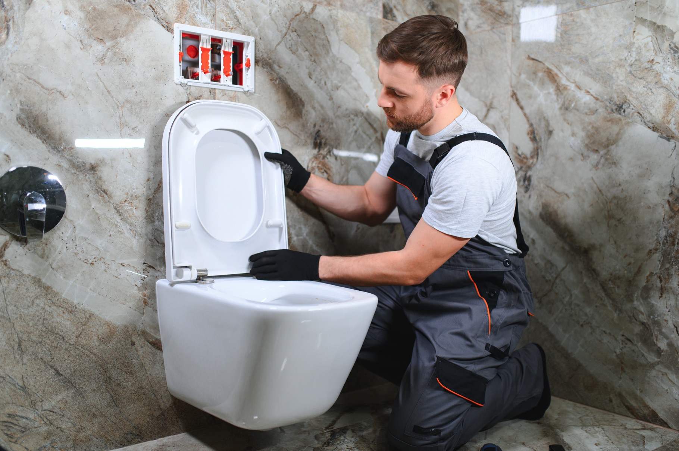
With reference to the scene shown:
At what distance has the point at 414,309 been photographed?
1.36m

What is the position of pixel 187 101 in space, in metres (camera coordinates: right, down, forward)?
(-0.39, -0.32, 1.29)

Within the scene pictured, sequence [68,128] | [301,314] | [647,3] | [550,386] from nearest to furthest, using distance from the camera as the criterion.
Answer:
[301,314] < [68,128] < [647,3] < [550,386]

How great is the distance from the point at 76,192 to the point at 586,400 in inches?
62.6

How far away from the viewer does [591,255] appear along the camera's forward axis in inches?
62.1

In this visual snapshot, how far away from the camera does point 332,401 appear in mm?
1100

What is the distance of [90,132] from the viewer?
3.81 feet

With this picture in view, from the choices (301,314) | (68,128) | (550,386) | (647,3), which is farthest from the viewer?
(550,386)

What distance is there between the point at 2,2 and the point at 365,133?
3.30 feet

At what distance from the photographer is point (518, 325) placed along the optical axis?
1333mm

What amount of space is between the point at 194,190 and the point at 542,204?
1.15 metres

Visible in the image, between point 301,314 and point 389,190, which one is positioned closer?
point 301,314

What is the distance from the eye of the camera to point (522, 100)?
1.75 m

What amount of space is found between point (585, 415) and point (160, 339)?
4.13 feet

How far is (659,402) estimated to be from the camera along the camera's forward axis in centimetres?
144

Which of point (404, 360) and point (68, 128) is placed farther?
point (404, 360)

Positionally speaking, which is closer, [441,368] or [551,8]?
[441,368]

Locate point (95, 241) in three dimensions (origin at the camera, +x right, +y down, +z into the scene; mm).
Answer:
(-572, 37, 1183)

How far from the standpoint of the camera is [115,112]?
46.8 inches

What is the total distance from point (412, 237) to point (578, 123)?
2.57ft

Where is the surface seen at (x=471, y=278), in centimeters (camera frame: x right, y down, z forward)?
(33, 14, 127)

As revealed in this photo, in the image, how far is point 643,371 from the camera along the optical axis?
57.9 inches

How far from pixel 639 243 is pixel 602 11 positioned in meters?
0.70
